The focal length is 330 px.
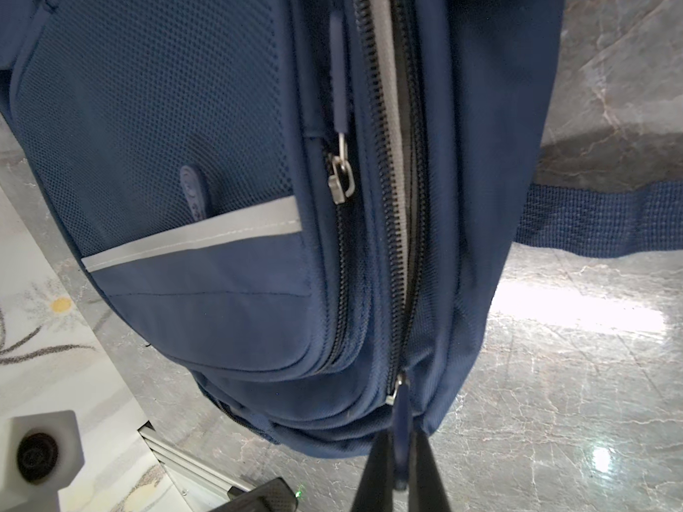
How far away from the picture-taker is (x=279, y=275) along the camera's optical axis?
0.373ft

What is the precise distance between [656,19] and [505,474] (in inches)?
9.16

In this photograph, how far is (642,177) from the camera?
0.10 metres

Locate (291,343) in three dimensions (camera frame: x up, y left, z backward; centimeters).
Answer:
(-2.9, 1.7, -12.2)

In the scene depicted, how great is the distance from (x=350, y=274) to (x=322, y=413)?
2.71 inches

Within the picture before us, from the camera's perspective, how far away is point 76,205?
0.24m

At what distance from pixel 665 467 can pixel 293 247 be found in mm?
206

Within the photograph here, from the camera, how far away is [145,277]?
198 mm

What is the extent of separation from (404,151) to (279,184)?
0.123 feet

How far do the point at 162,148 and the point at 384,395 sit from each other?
0.12 meters

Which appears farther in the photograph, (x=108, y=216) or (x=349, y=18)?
(x=108, y=216)

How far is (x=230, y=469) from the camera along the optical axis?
49.1 cm

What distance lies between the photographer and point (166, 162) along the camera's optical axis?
14.6cm

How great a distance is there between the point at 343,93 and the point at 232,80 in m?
0.04

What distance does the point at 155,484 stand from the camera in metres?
0.69

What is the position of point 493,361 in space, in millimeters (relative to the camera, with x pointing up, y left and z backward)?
(-54, -84, -170)

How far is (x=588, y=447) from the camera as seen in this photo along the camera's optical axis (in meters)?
0.16

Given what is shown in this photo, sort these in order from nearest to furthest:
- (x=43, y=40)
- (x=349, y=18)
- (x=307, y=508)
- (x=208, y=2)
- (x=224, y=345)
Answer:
(x=349, y=18), (x=208, y=2), (x=224, y=345), (x=43, y=40), (x=307, y=508)

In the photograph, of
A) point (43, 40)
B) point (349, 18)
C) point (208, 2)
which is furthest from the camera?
point (43, 40)

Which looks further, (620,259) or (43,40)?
(43,40)

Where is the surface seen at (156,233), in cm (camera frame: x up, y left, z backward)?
(1.0, 8.5, -17.3)

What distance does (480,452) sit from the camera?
207 millimetres

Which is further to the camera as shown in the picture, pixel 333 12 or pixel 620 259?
pixel 620 259
